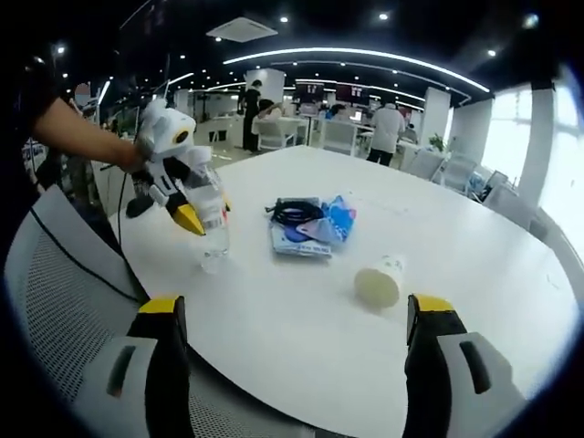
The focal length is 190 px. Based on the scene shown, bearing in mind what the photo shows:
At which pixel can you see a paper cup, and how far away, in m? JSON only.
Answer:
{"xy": [380, 281], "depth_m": 0.244}

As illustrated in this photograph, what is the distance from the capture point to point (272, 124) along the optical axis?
291.4cm

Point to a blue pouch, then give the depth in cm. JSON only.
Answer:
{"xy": [319, 228], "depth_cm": 36.9}

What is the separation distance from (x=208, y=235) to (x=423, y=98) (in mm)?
6811

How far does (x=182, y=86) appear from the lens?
458.4cm

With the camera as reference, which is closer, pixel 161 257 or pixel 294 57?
pixel 161 257

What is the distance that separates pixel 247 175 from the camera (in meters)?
0.680

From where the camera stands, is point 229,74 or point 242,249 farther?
point 229,74

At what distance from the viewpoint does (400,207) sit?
56.9cm

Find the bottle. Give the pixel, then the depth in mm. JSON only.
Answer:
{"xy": [212, 224], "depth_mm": 243}

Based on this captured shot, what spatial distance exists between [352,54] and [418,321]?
5925mm

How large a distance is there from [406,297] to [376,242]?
0.158 m

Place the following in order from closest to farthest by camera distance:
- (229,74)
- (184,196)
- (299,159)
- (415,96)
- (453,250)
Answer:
(184,196) → (453,250) → (299,159) → (415,96) → (229,74)

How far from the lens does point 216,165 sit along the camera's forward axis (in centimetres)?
311.2

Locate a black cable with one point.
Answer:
[297,215]

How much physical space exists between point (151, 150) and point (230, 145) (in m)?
4.857

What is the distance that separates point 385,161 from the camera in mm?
2575

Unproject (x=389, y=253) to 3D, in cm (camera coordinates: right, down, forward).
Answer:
(20.2, 8.1, 37.4)

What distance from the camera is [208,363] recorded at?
6.41 inches

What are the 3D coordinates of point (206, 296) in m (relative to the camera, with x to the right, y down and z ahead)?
(-0.133, 0.122, 0.251)

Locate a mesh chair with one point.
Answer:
(64, 301)

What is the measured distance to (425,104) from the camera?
12.584ft
